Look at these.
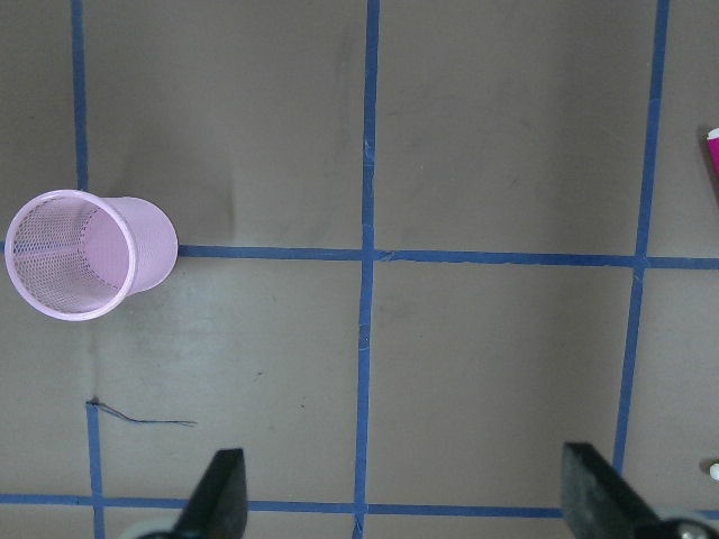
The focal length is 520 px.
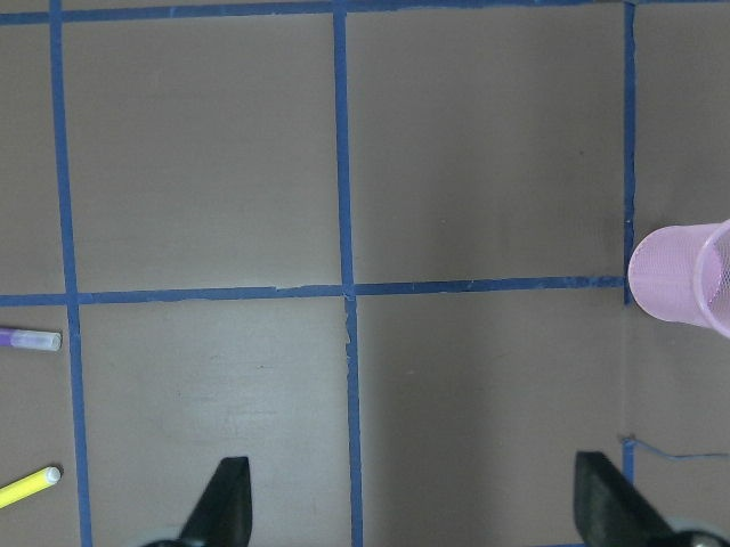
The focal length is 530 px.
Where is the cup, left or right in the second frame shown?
right
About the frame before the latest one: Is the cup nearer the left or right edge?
left
